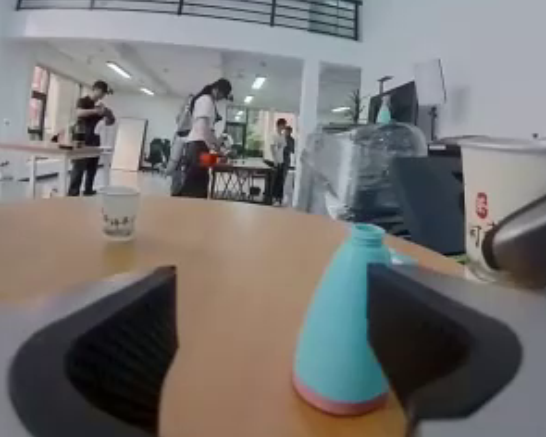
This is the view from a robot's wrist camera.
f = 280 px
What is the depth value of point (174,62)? 4.12 m
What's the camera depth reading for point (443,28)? 2.06 m
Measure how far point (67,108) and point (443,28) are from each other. 6.81 m
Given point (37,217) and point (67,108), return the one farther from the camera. Point (67,108)
